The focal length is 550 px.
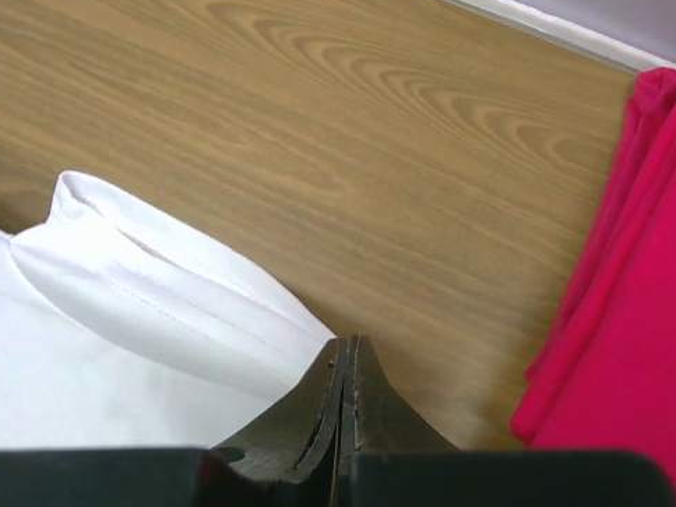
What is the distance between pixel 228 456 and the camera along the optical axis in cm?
7.3

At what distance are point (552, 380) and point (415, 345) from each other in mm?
97

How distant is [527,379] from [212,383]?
0.543 feet

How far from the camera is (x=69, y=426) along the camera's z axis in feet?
0.979

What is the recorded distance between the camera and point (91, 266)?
0.303m

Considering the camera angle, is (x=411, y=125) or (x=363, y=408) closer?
(x=363, y=408)

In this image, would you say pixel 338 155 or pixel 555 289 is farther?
pixel 338 155

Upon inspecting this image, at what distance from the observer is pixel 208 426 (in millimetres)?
288

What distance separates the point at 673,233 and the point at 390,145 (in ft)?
0.541

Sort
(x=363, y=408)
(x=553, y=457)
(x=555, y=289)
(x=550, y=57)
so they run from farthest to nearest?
(x=550, y=57), (x=555, y=289), (x=363, y=408), (x=553, y=457)

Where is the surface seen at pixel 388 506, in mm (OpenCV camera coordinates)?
(3, 14, 31)

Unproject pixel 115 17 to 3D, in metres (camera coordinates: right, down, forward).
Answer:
(-0.146, -0.155, 0.377)

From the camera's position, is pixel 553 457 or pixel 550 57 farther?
pixel 550 57

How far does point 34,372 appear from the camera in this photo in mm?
311

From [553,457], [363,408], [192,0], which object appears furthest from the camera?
[192,0]

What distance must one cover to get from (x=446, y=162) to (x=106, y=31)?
0.240 m

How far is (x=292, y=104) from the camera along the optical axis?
341 mm

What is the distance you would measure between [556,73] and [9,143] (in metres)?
0.341

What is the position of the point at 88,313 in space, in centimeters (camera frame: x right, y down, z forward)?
(-13.6, 3.3, 30.7)

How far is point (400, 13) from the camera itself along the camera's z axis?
347 millimetres

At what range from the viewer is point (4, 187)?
0.354 m

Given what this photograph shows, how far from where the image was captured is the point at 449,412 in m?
0.281

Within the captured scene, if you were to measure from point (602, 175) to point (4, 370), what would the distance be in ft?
1.154
